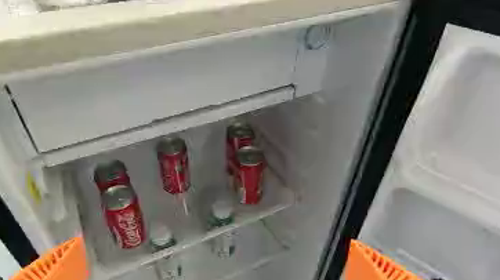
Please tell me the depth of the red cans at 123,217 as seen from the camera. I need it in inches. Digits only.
20.3

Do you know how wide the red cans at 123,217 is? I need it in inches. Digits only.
2.2

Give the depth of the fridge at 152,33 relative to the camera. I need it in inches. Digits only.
9.8

